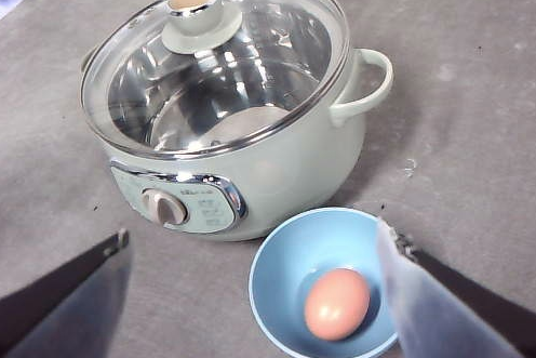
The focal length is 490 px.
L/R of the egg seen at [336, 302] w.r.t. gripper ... right
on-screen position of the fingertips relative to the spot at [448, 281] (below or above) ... above
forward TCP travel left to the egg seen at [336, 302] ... 17.4 centimeters
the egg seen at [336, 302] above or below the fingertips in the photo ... below
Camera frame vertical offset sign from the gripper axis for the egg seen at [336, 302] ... down
